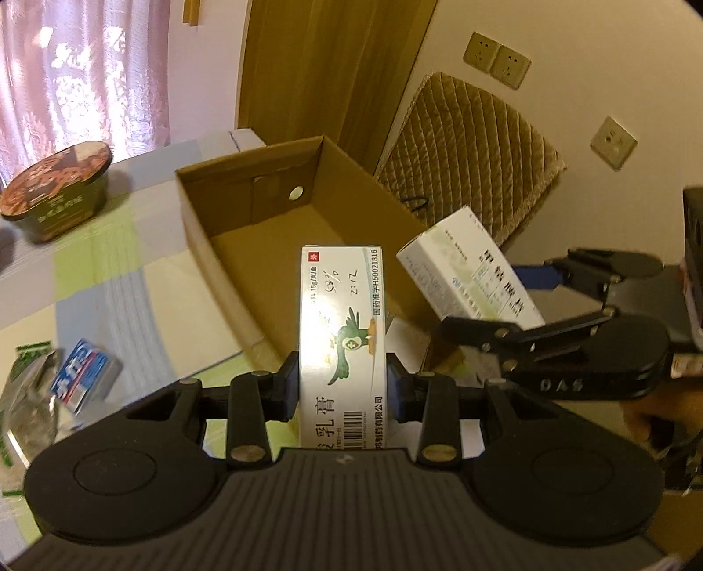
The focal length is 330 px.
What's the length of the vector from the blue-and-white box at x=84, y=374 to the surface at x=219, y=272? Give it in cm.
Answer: I'd say 20.1 cm.
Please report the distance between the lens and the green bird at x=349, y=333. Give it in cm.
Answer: The depth is 13.4 cm.
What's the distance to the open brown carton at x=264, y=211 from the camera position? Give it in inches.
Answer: Around 18.7 in.
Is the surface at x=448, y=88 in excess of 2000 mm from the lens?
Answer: no
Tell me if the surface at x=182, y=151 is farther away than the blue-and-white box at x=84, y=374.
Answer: yes
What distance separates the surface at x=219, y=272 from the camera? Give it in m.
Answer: About 0.271 m.
